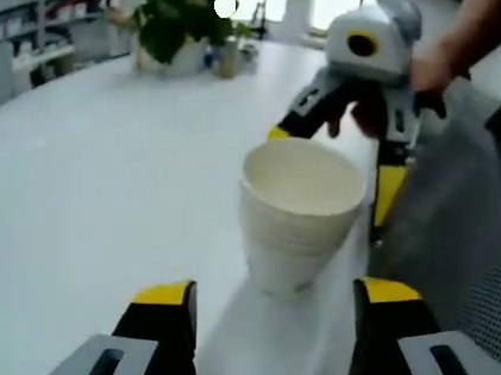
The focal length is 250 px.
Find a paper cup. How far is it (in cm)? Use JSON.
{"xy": [302, 192], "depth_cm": 15.7}
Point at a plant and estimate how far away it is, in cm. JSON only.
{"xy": [173, 14], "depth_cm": 52.7}
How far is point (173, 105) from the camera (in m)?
0.50
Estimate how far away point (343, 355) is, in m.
0.15
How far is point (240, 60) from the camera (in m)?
0.71
